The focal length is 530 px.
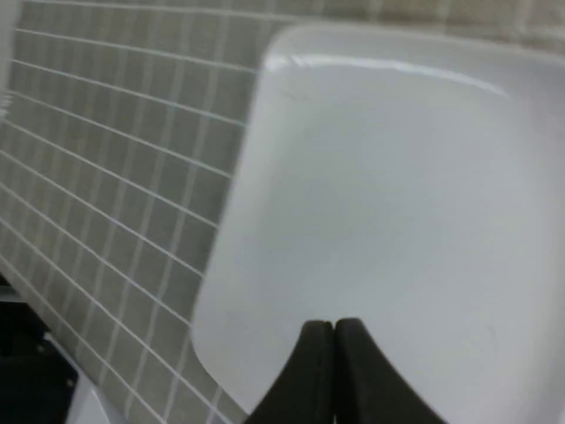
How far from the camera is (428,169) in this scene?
301 millimetres

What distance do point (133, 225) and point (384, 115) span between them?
0.300 metres

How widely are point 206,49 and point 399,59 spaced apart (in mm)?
224

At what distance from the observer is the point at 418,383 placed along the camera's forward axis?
28.7cm

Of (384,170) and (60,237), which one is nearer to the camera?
(384,170)

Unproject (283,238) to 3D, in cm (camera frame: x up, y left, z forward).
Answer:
(-1.9, -0.1, 37.0)

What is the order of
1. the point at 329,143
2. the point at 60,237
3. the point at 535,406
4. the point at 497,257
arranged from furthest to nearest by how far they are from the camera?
the point at 60,237
the point at 329,143
the point at 497,257
the point at 535,406

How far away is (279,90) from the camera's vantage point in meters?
0.377

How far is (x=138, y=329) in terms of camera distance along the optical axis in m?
0.496

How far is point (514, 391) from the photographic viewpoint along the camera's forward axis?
0.252m

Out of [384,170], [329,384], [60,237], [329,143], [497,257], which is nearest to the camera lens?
[329,384]

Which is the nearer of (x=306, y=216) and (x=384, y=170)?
(x=384, y=170)

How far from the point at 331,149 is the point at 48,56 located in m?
0.521

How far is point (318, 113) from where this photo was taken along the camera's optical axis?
13.84 inches

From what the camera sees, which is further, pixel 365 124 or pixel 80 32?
pixel 80 32

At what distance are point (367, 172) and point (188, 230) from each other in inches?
7.76

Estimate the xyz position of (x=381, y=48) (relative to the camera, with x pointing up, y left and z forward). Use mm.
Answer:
(99, -60, 322)

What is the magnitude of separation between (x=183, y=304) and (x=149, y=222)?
96mm

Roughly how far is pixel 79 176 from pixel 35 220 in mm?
114

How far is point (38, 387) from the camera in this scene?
20.03 inches

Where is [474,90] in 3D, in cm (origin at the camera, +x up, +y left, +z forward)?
(6.4, -10.1, 27.9)

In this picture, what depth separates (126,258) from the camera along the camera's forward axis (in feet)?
1.739

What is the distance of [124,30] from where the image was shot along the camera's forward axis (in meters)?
0.585
